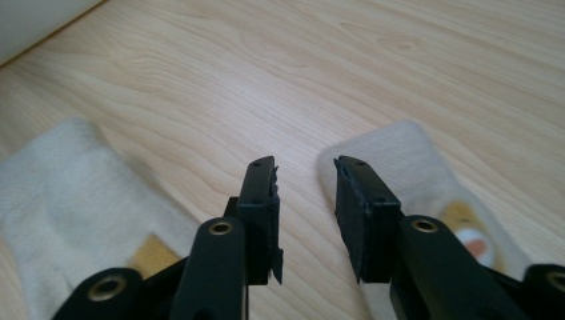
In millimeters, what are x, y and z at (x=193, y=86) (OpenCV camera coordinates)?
(-74, -62, 245)

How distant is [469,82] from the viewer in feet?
0.725

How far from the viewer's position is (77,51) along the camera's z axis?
282mm

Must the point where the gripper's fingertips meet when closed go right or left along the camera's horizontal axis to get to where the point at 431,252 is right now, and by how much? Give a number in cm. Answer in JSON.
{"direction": "right", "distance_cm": 2.2}

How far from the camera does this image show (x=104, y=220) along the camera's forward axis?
0.192m

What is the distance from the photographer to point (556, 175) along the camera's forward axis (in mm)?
181

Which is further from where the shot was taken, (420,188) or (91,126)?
(91,126)

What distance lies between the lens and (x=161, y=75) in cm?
25.5

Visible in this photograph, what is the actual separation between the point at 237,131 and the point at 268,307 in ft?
0.397

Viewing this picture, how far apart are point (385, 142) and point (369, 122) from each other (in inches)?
0.82

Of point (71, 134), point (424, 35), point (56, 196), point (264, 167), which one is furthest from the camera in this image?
point (424, 35)

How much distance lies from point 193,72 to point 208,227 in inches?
8.38

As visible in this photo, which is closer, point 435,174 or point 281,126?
point 435,174

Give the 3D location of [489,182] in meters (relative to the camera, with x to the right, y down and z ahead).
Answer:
(0.132, 0.014, 0.182)

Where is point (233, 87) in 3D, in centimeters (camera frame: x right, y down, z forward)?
(-4.0, -6.0, 24.0)

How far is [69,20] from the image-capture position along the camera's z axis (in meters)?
0.300

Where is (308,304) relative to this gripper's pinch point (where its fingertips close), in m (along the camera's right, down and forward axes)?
(0.006, 0.073, 0.045)

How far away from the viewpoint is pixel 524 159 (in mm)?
188

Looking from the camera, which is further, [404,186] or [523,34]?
[523,34]

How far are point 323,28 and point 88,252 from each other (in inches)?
9.99

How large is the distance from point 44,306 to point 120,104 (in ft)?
0.497

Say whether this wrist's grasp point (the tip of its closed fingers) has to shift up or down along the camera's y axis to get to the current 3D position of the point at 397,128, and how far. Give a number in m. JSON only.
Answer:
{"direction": "up", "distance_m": 0.028}

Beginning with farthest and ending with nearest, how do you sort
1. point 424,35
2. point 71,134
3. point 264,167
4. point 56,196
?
point 424,35 > point 71,134 > point 56,196 > point 264,167

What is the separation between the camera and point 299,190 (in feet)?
0.626

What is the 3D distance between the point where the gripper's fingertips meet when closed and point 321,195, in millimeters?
79

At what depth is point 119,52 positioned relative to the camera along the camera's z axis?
0.903ft

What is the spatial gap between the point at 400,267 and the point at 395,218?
0.012m
